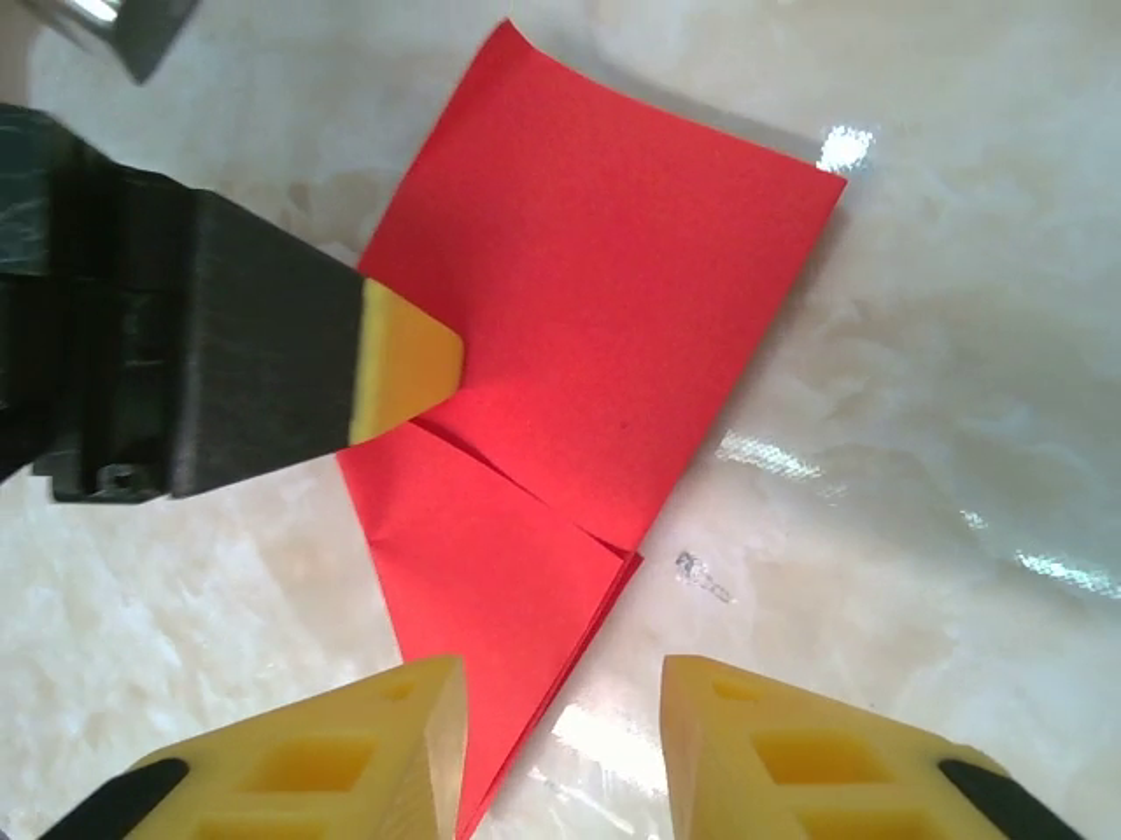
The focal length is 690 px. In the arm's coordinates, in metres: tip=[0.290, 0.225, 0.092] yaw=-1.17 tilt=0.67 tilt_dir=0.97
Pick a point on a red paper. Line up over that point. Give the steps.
Red paper: pixel (608, 245)
Where the gripper would land: (696, 603)
Offset right in the image ~ -0.018 m
Offset up in the image ~ 0.089 m
Image right, in the arm's axes = (cos(yaw), sin(yaw)) = (cos(-1.17), sin(-1.17)) = (0.390, -0.921)
Image up, in the arm's axes = (-sin(yaw), cos(yaw)) = (0.921, 0.390)
Move = offset right * image right + offset up * image up = -0.018 * (0.390, -0.921) + 0.089 * (0.921, 0.390) = (0.075, 0.051) m
Target = tip + move = (0.290, 0.225) + (0.075, 0.051) = (0.365, 0.276) m
Length of the move = sqrt(0.075**2 + 0.051**2) = 0.091 m
Lined up to begin with (within 0.02 m)? 0.091 >= 0.02, so no
